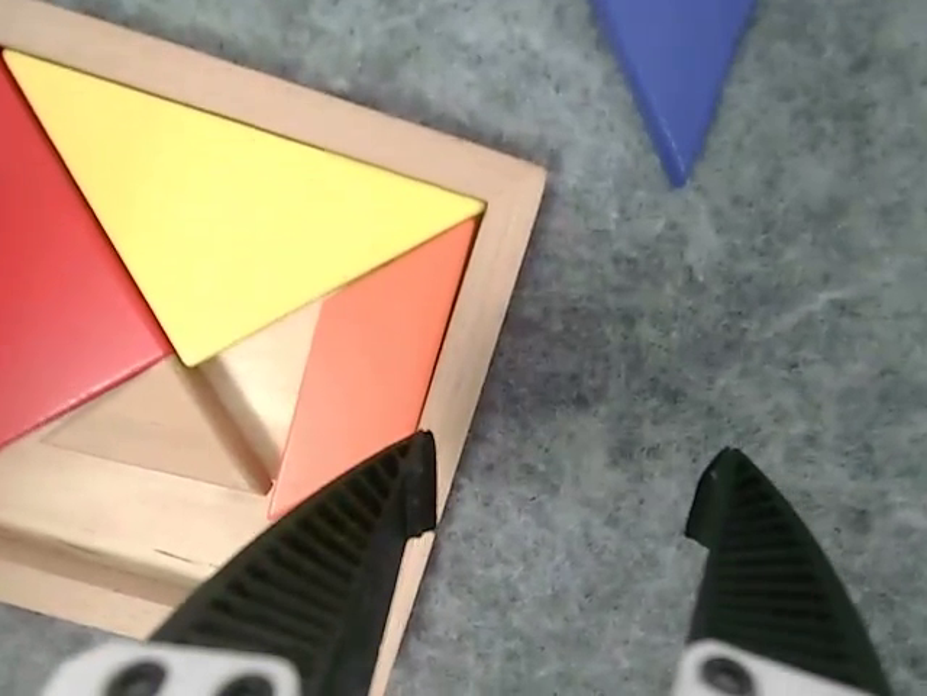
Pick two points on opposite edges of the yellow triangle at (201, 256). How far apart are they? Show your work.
Actual size ≈ 4.8 cm
Endpoints: (173, 344), (245, 125)
Size in pixels = √((245 - 173)² + (344 - 125)²) = 231 px
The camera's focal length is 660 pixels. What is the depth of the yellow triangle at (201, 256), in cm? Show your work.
Distance from the camera = focal length · actual size / size in pixels = 660 · 4.8 / 231 = 13.7 cm
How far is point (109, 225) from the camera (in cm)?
13.6
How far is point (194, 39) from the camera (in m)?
0.14
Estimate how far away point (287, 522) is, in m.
0.10
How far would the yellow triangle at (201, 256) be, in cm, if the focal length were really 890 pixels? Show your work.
Distance from the camera = focal length · actual size / size in pixels = 890 · 4.8 / 231 = 18.5 cm
